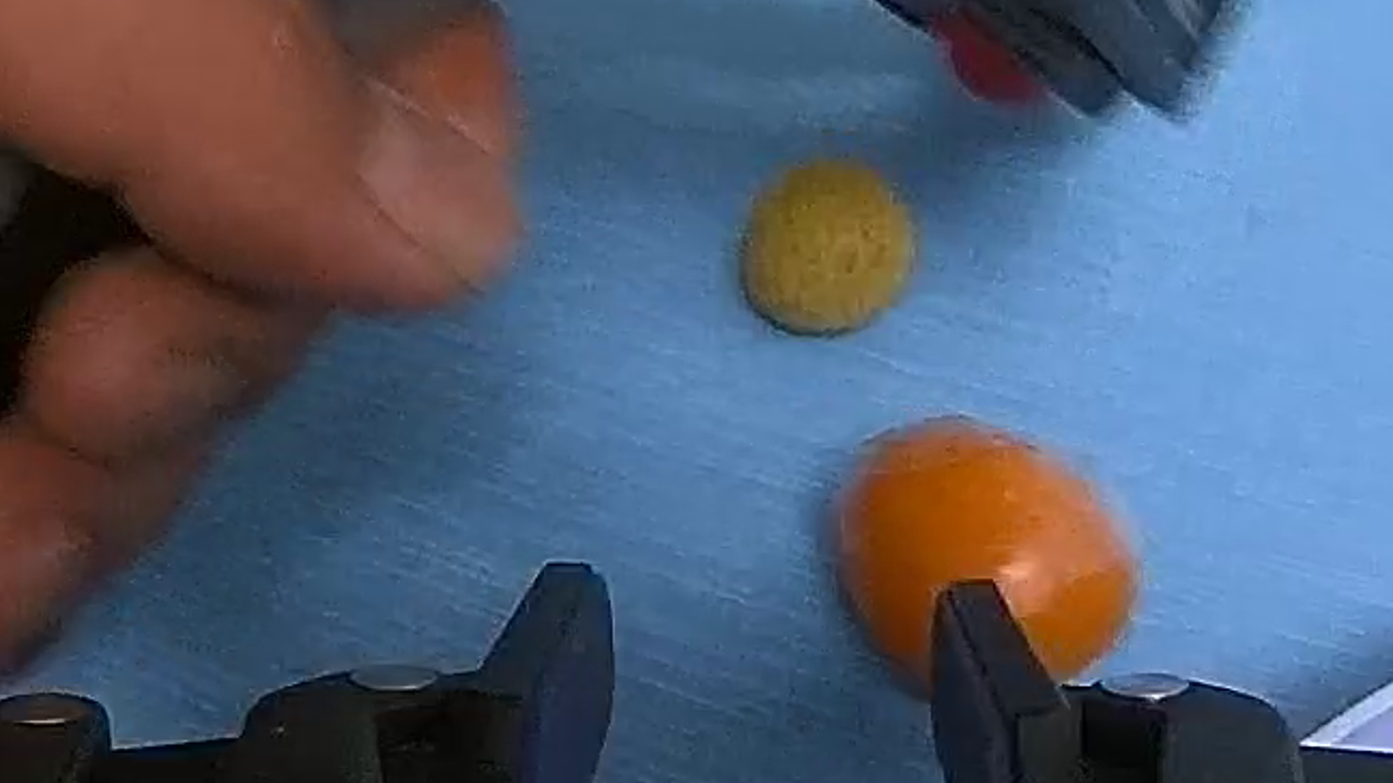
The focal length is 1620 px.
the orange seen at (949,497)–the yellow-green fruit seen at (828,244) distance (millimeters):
54
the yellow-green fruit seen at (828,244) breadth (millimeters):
27
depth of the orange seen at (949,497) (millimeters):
206
